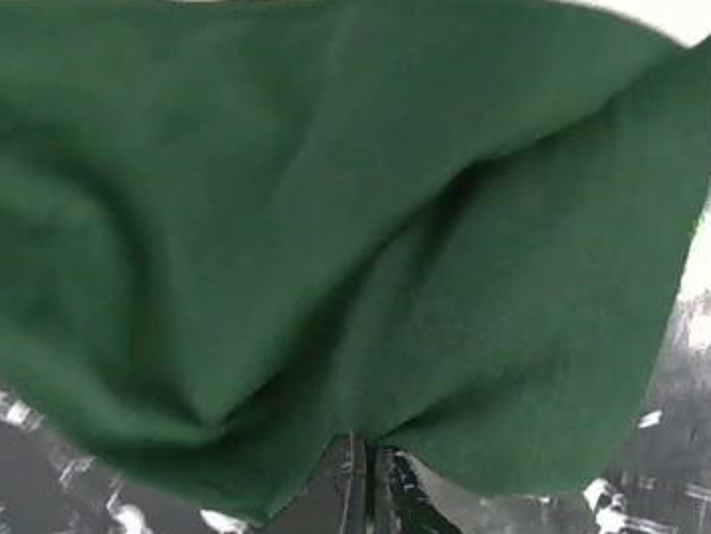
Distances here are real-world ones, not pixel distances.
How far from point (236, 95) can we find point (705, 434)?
0.563 feet

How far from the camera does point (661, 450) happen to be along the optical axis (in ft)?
0.78

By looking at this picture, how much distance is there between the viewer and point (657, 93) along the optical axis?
0.20 m

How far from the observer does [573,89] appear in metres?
0.20

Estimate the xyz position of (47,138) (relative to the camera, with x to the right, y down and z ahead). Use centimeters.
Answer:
(-8.7, -3.6, 23.1)

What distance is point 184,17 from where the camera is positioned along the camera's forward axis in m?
0.21

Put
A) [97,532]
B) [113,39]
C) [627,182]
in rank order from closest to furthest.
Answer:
1. [627,182]
2. [113,39]
3. [97,532]

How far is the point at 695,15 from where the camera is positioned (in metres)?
0.20

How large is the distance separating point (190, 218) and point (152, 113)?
30 millimetres

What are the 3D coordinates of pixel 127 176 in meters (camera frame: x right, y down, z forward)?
(-0.065, -0.025, 0.232)

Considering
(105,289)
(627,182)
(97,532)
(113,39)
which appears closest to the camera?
(627,182)

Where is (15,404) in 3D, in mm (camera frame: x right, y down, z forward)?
(-117, 47, 270)

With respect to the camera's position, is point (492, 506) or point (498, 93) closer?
point (498, 93)

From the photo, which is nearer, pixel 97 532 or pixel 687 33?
pixel 687 33

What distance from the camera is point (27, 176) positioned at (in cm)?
23.3

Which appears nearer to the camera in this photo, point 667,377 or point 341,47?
point 341,47

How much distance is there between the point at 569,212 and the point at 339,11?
0.256 ft

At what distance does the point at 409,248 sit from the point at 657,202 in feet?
0.21

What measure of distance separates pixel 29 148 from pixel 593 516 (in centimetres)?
20.9

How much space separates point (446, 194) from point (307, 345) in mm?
59

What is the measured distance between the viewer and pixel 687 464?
0.24m

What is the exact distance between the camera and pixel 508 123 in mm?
204

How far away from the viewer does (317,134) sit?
21.7 cm
